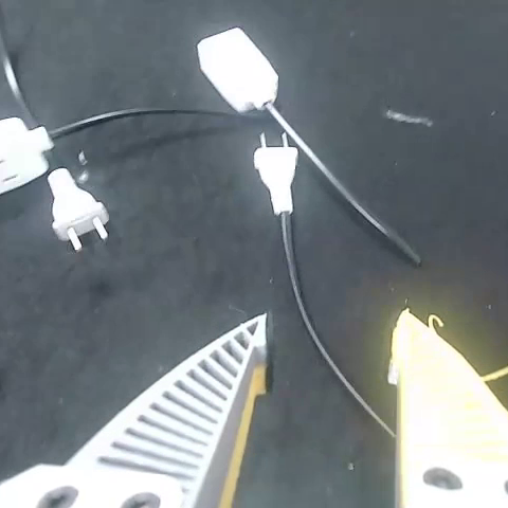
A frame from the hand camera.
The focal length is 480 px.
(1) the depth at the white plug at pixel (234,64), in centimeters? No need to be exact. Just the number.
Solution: 28
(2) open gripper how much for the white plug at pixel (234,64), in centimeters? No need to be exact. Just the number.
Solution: 3
